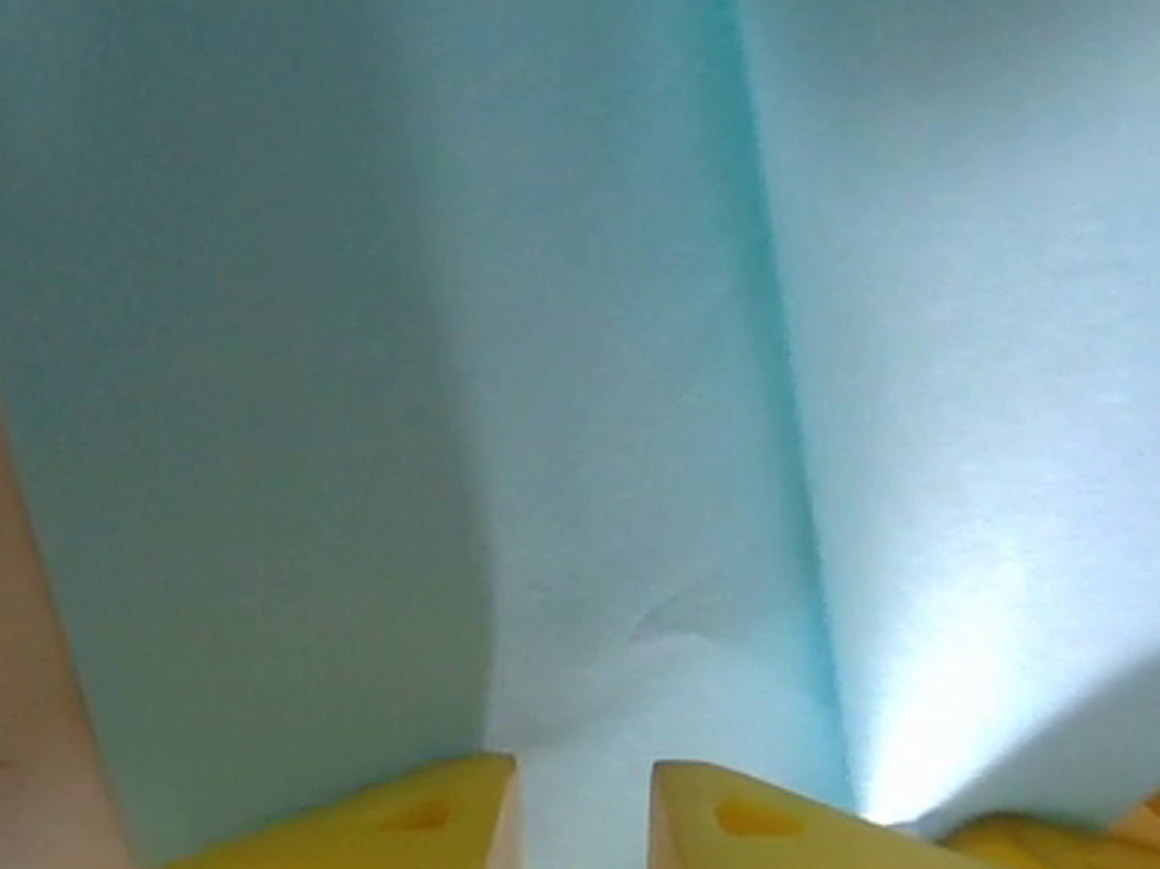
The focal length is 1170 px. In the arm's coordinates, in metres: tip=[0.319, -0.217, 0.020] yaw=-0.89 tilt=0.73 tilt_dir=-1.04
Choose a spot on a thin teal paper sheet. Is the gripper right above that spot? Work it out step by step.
Thin teal paper sheet: at (591, 158)
Where the gripper would land: (554, 785)
Error right in the image: about 0.001 m
Error up in the image: about 0.055 m
Image right, in the arm's axes = (cos(yaw), sin(yaw)) = (cos(-0.89), sin(-0.89)) = (0.629, -0.777)
Image up, in the arm's axes = (-sin(yaw), cos(yaw)) = (0.777, 0.629)
Move = error right * image right + error up * image up = 0.001 * (0.629, -0.777) + 0.055 * (0.777, 0.629) = (0.043, 0.034) m
Target = tip + move = (0.319, -0.217) + (0.043, 0.034) = (0.362, -0.183) m
Distance to move = sqrt(0.043^2 + 0.034^2) = 0.055 m
Lined up (within 0.02 m)? 0.055 >= 0.02, so no
